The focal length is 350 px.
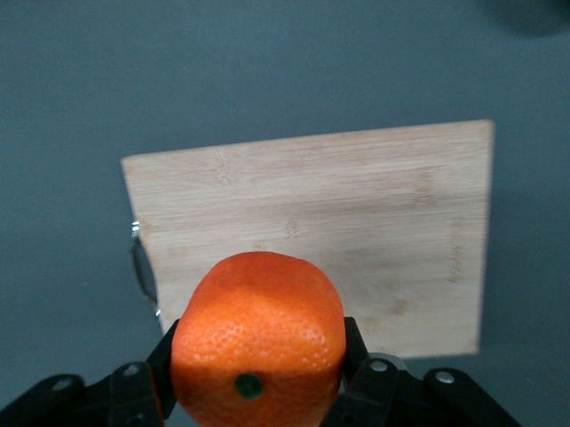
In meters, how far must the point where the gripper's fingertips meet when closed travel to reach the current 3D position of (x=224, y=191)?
0.187

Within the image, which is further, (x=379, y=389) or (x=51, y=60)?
(x=51, y=60)

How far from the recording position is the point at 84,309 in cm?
38.1

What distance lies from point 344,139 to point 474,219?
0.474 ft

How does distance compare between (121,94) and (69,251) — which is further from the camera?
(69,251)

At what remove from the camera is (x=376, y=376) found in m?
0.107

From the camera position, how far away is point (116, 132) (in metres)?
0.324

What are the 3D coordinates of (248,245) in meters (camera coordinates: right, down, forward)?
(-0.038, 0.027, 0.338)

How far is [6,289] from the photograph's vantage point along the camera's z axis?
0.378 metres

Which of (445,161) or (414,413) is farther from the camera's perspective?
(445,161)

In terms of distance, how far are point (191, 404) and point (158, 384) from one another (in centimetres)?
1.4

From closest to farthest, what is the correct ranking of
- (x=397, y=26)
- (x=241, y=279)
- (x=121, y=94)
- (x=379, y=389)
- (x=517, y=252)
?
(x=379, y=389) → (x=241, y=279) → (x=397, y=26) → (x=121, y=94) → (x=517, y=252)

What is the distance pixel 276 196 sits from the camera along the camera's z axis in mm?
322

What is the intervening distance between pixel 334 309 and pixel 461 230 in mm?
248

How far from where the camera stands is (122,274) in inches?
14.44

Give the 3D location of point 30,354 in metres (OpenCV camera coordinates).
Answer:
(-0.301, 0.161, 0.402)

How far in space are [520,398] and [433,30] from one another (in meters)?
0.406

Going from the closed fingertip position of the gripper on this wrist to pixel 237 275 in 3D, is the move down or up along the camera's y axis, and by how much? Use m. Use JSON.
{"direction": "up", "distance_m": 0.041}

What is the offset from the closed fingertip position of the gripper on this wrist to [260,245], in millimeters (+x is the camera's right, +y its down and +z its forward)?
(-16, -35, 173)

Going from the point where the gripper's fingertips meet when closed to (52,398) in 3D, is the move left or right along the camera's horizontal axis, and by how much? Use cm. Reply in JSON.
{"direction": "left", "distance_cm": 5.7}

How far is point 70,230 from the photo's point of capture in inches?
13.96

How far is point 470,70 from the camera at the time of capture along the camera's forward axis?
296 millimetres

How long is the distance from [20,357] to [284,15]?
47.3cm

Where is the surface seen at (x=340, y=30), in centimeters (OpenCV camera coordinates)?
(4.5, -15.9, 29.2)

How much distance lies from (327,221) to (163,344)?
0.218m

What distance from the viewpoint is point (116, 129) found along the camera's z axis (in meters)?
0.323

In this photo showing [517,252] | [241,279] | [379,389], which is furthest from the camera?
[517,252]
